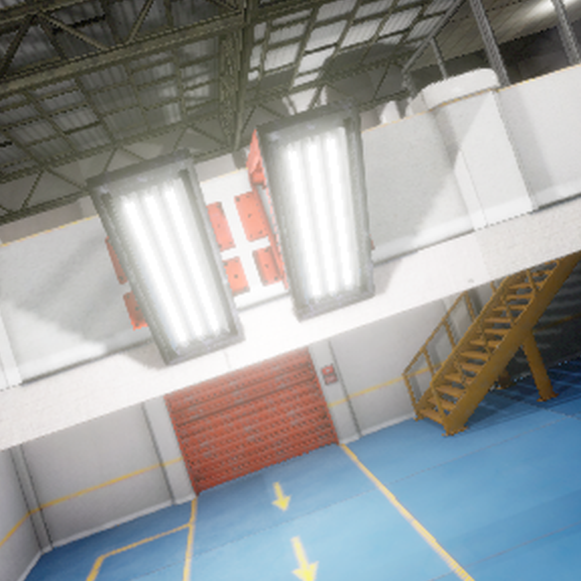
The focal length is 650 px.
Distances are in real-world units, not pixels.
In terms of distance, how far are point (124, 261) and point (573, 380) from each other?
14.2 meters

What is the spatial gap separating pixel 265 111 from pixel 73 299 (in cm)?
1307

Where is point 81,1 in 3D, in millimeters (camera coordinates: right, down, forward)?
(-2979, -4116, 8846)

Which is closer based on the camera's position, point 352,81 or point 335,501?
point 335,501

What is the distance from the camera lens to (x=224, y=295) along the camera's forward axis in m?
4.44

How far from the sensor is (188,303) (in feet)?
14.1

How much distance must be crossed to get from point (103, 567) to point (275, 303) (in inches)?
426

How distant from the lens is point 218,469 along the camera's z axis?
16.5m

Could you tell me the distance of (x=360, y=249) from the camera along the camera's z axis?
179 inches

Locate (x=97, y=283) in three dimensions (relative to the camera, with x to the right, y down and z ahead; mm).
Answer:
(-1425, -60, 4684)

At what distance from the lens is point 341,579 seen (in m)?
9.54

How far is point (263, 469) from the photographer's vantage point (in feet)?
55.1

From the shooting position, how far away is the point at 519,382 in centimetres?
1703

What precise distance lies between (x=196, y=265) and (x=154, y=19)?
26.0ft

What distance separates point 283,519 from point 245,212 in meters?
9.35

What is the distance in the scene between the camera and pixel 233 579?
1073 centimetres

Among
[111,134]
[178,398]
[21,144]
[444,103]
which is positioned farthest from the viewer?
[178,398]

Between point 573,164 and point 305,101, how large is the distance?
12519 millimetres

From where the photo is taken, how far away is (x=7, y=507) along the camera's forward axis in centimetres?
1446

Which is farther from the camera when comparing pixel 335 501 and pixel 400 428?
pixel 400 428

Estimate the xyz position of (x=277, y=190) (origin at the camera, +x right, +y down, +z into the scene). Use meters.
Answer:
(-0.09, -0.61, 3.87)

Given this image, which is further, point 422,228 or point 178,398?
point 178,398

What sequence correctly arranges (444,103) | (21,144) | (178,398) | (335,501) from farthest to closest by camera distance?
1. (178,398)
2. (21,144)
3. (335,501)
4. (444,103)
